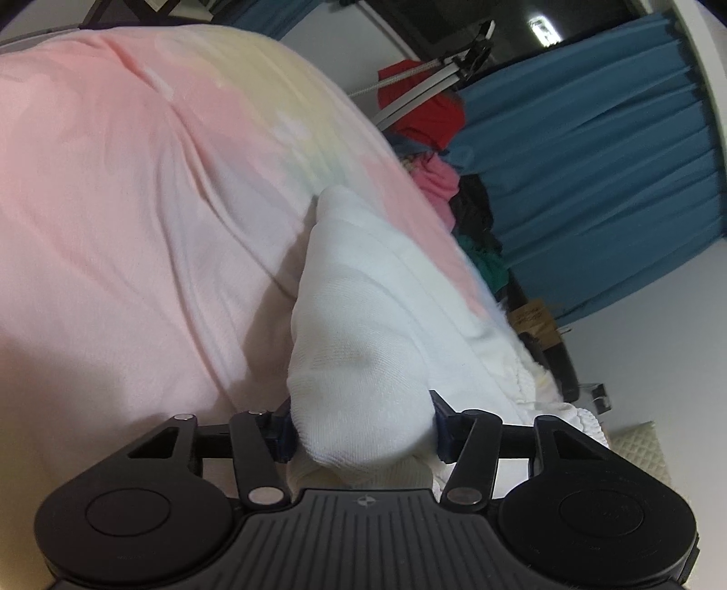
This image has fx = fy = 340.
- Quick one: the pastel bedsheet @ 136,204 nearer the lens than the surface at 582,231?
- yep
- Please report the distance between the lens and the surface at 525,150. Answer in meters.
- about 1.508 m
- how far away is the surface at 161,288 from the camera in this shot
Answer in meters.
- about 0.148 m
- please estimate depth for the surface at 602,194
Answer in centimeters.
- about 150.2 cm
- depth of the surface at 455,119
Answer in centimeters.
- about 124.7 cm
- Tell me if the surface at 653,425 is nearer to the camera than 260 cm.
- yep
